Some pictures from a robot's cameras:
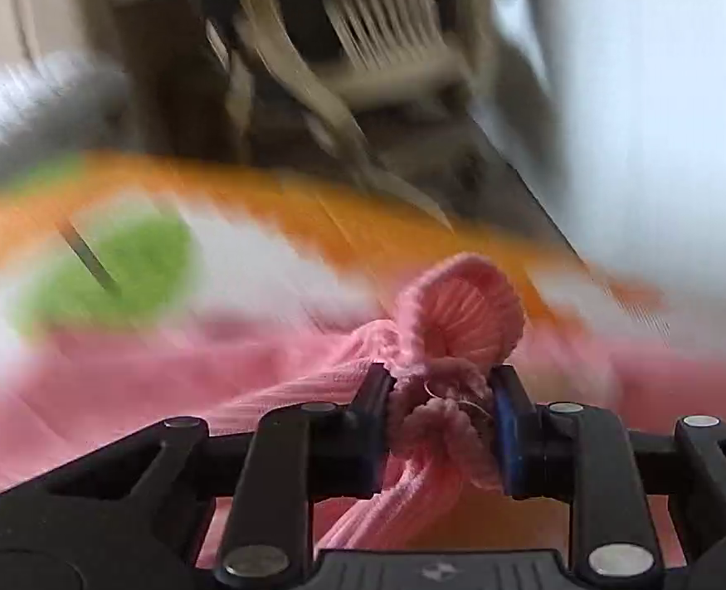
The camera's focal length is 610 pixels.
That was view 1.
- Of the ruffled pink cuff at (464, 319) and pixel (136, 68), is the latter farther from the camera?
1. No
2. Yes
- 2.
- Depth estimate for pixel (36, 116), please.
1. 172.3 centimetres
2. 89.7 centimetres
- 2.
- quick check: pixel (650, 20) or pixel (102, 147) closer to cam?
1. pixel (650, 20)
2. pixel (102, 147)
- 1.
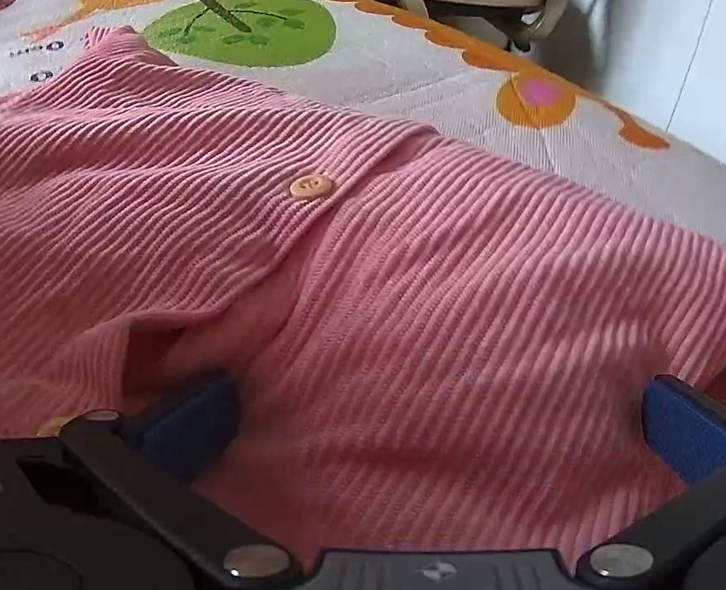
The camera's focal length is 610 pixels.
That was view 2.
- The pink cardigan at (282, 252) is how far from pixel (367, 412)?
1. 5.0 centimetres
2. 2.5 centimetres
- 1.
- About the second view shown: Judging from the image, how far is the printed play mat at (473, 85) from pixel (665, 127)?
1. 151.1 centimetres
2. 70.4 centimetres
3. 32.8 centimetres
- 2.
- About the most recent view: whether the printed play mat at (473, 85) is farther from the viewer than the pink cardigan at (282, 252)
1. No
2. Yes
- 2.
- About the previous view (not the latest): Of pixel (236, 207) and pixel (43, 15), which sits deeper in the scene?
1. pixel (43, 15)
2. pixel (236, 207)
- 1.
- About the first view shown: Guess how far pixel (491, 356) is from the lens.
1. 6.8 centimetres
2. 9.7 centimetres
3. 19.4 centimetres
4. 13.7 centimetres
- 4.
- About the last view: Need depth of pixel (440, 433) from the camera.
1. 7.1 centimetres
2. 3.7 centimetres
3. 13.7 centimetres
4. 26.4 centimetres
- 3.
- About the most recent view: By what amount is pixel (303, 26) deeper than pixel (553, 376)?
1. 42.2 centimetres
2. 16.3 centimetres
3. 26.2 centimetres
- 3.
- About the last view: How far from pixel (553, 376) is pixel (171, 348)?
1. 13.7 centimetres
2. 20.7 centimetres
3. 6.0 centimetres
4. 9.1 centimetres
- 4.
